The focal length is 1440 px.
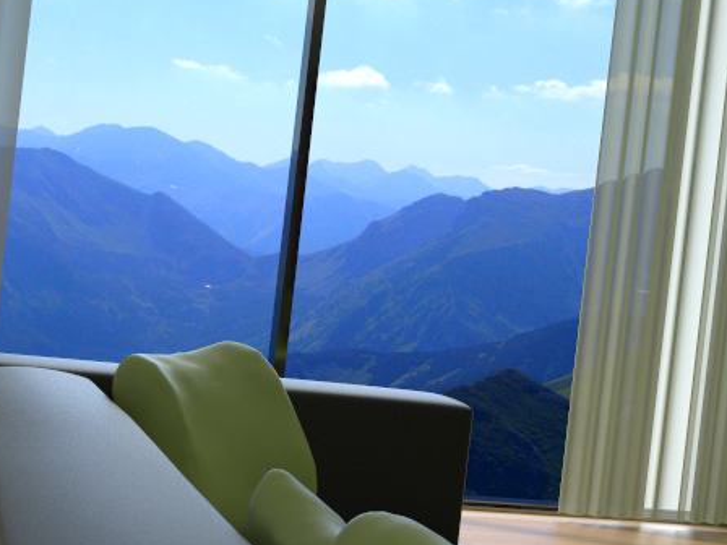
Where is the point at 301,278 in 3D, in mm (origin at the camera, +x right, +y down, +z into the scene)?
(-501, 45, 11505)

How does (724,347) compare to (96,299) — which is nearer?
(724,347)

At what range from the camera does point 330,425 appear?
2833 mm

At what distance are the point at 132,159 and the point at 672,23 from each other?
6.45 meters

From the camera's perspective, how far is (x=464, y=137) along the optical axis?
11.5 meters

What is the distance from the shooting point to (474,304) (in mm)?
11510

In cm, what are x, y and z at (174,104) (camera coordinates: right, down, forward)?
(-148, -132, 1126)

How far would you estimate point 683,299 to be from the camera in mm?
5510

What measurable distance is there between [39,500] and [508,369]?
401 inches

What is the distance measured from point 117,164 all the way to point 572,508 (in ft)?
21.5

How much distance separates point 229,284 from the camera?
11419mm

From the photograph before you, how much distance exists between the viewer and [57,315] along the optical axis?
1104 centimetres

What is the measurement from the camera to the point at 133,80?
11.2m

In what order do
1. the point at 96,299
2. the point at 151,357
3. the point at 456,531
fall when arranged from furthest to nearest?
1. the point at 96,299
2. the point at 456,531
3. the point at 151,357

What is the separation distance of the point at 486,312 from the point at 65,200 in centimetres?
341

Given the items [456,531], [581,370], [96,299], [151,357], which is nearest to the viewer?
[151,357]

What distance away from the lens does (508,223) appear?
11482 millimetres

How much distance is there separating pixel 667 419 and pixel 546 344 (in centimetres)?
592

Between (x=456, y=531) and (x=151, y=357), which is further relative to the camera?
(x=456, y=531)

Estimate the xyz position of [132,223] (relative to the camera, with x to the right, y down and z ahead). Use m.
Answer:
(-1.81, -0.39, 11.20)

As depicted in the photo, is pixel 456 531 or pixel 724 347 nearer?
pixel 456 531

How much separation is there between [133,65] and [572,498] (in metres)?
6.74

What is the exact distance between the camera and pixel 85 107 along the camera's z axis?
11.0 m
